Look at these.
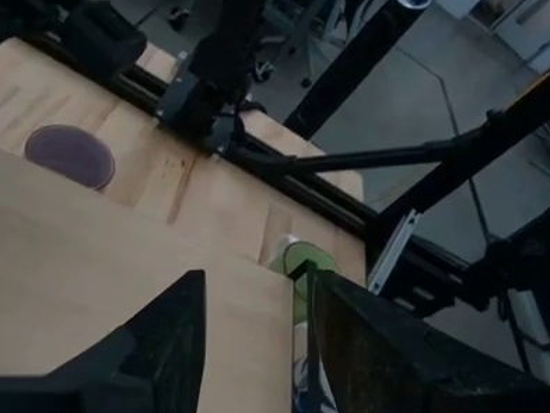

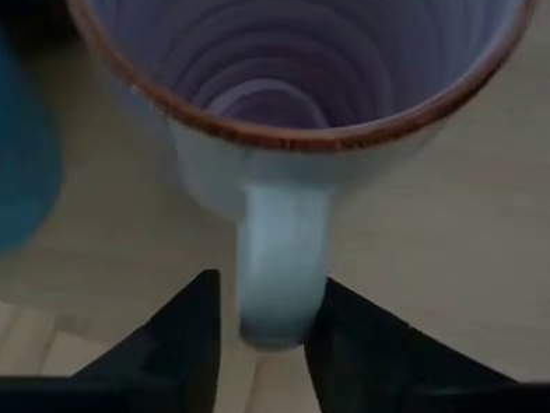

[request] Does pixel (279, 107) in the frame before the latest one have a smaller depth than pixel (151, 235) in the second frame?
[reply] no
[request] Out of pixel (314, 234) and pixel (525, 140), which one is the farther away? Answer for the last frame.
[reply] pixel (525, 140)
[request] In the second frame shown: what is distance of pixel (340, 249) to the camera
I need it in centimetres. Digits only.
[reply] 17.5
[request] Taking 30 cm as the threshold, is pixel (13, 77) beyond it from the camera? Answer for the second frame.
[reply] no
